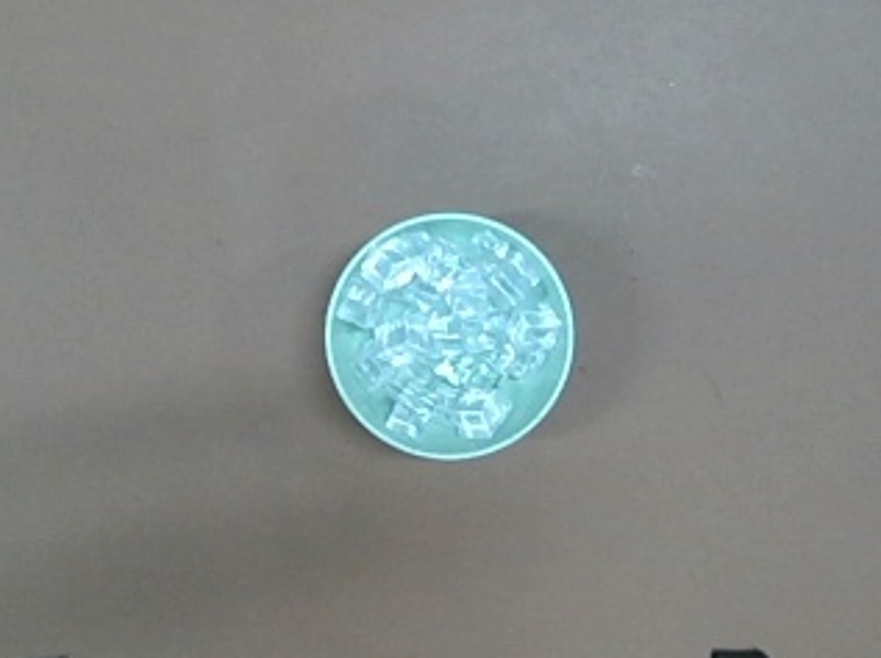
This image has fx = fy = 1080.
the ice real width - 11.2 cm
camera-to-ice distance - 60.0 cm
